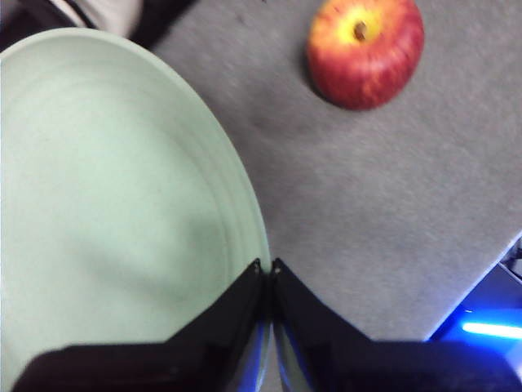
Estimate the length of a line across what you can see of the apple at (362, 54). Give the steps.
Actual size ~ 6.9 cm
Opposite edges: (307, 54), (420, 54)
Apparent size = 420 - 307 = 113 px
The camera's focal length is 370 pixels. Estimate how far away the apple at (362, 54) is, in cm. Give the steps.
Distance = focal length * actual size / apparent size = 370 * 6.9 / 113 = 22.6 cm
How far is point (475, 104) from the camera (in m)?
0.266
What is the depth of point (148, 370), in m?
0.053
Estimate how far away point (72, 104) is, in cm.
16.4
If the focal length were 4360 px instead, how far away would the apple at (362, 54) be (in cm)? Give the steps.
Distance = focal length * actual size / apparent size = 4360 * 6.9 / 113 = 266.2 cm
